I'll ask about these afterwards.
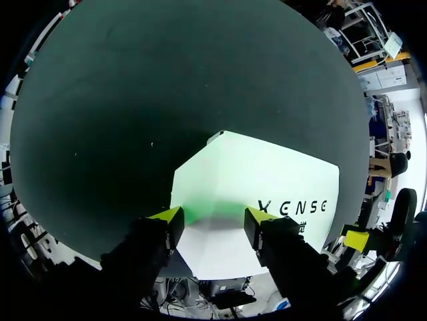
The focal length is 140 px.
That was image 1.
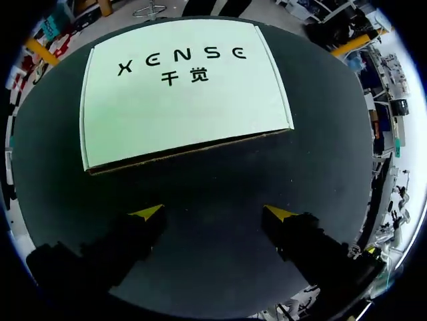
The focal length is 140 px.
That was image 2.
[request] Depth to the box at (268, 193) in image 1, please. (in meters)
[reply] 0.114m.
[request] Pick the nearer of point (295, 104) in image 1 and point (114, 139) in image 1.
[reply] Point (114, 139) in image 1.
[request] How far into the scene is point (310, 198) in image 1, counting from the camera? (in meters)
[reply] 0.128m.
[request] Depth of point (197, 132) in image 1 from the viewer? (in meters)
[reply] 0.140m.
